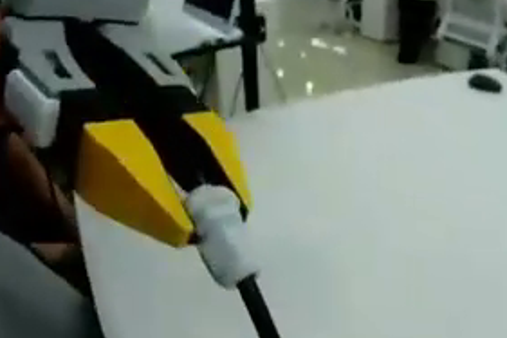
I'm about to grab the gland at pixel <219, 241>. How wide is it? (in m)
0.016 m.
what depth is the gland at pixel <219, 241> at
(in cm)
11.8 cm.
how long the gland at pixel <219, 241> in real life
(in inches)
1.3 in.
